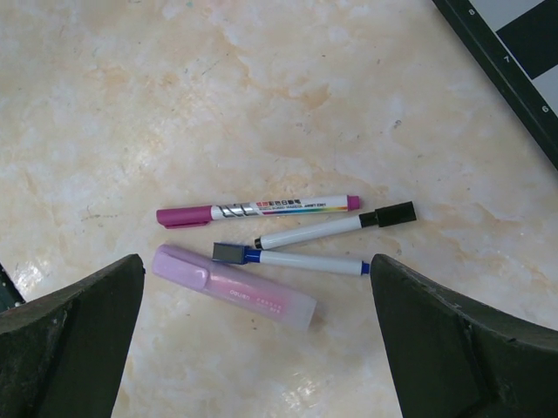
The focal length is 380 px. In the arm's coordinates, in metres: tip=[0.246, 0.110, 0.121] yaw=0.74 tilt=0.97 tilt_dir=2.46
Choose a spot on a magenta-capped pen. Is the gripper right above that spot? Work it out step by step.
Magenta-capped pen: pixel (183, 217)
Spot straight below the gripper: (292, 255)
Gap right in the image ≈ -0.077 m
Gap up in the image ≈ 0.027 m
Image right, in the arm's axes = (cos(yaw), sin(yaw)) = (cos(0.74), sin(0.74)) = (0.738, 0.674)
Image up, in the arm's axes = (-sin(yaw), cos(yaw)) = (-0.674, 0.738)
Move = gap right × image right + gap up × image up = -0.077 × (0.738, 0.674) + 0.027 × (-0.674, 0.738) = (-0.075, -0.032) m
Goal = tip + move = (0.246, 0.110) + (-0.075, -0.032) = (0.171, 0.078) m
Distance to move = √((-0.075)² + (-0.032)²) = 0.082 m
Lined up (within 0.02 m)? 0.082 ≥ 0.02, so no
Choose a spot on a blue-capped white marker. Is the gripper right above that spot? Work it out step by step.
Blue-capped white marker: pixel (234, 254)
Spot straight below the gripper: (292, 255)
Gap right in the image ≈ -0.038 m
Gap up in the image ≈ 0.001 m
Image right, in the arm's axes = (cos(yaw), sin(yaw)) = (cos(0.74), sin(0.74)) = (0.738, 0.674)
Image up, in the arm's axes = (-sin(yaw), cos(yaw)) = (-0.674, 0.738)
Move = gap right × image right + gap up × image up = -0.038 × (0.738, 0.674) + 0.001 × (-0.674, 0.738) = (-0.029, -0.025) m
Goal = tip + move = (0.246, 0.110) + (-0.029, -0.025) = (0.217, 0.085) m
Distance to move = √((-0.029)² + (-0.025)²) = 0.038 m
Lined up (within 0.02 m)? 0.038 ≥ 0.02, so no
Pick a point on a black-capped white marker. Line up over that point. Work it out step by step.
Black-capped white marker: pixel (398, 213)
Spot straight below the gripper: (292, 255)
Gap right in the image ≈ 0.067 m
Gap up in the image ≈ 0.026 m
Image right, in the arm's axes = (cos(yaw), sin(yaw)) = (cos(0.74), sin(0.74)) = (0.738, 0.674)
Image up, in the arm's axes = (-sin(yaw), cos(yaw)) = (-0.674, 0.738)
Move = gap right × image right + gap up × image up = 0.067 × (0.738, 0.674) + 0.026 × (-0.674, 0.738) = (0.032, 0.064) m
Goal = tip + move = (0.246, 0.110) + (0.032, 0.064) = (0.278, 0.174) m
Distance to move = √(0.032² + 0.064²) = 0.072 m
Lined up already (within 0.02 m)? 0.072 ≥ 0.02, so no
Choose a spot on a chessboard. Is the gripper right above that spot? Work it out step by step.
Chessboard: pixel (553, 47)
Spot straight below the gripper: (292, 255)
Gap right in the image ≈ 0.152 m
Gap up in the image ≈ 0.119 m
Image right, in the arm's axes = (cos(yaw), sin(yaw)) = (cos(0.74), sin(0.74)) = (0.738, 0.674)
Image up, in the arm's axes = (-sin(yaw), cos(yaw)) = (-0.674, 0.738)
Move = gap right × image right + gap up × image up = 0.152 × (0.738, 0.674) + 0.119 × (-0.674, 0.738) = (0.032, 0.190) m
Goal = tip + move = (0.246, 0.110) + (0.032, 0.190) = (0.278, 0.300) m
Distance to move = √(0.032² + 0.190²) = 0.193 m
Lined up (within 0.02 m)? 0.193 ≥ 0.02, so no
